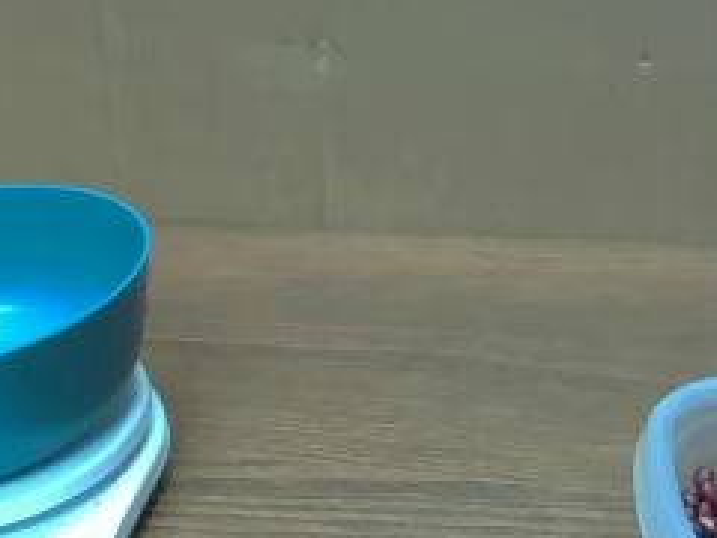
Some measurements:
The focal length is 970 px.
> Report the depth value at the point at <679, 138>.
58.6 cm.
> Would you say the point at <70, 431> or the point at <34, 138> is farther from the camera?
The point at <34, 138>.
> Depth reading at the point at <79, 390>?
33.8 cm.
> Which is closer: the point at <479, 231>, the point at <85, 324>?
The point at <85, 324>.
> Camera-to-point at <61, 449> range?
35.5 cm.
